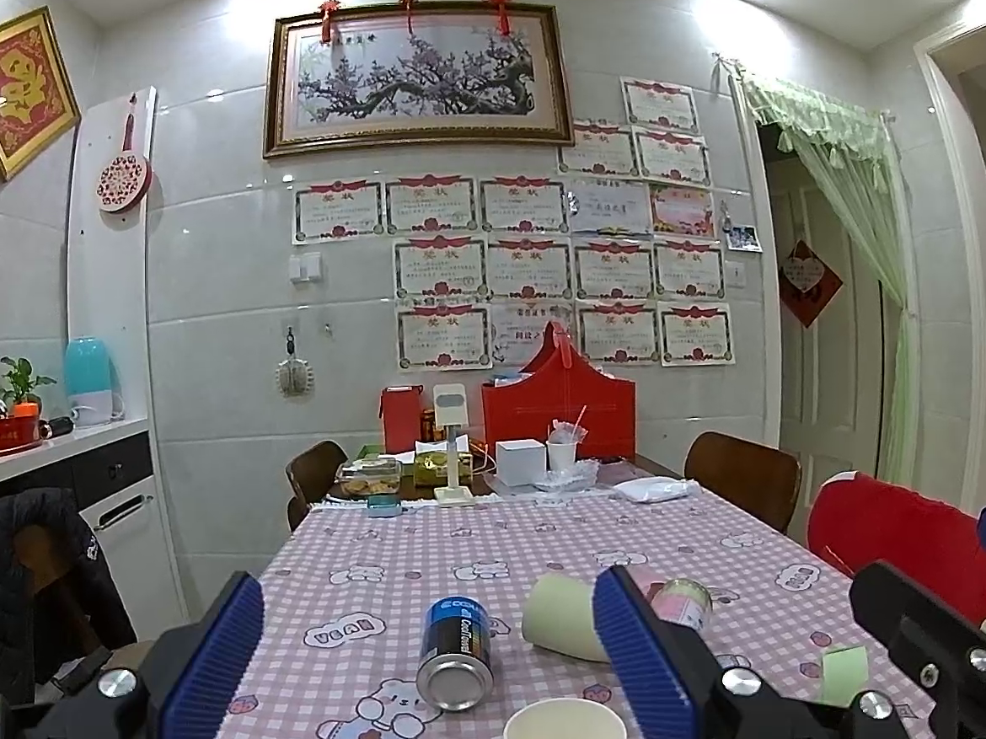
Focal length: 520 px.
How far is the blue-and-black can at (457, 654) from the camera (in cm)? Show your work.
Real span ≈ 6.0 cm
Edge pixels: (420, 654), (490, 654)
Span in pixels = 490 − 420 = 70 px
Distance from the camera = focal length × real span / span in pixels = 520 × 6.0 / 70 = 44.6 cm
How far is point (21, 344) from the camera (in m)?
1.28
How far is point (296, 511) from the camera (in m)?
1.11
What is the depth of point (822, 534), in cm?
77.1
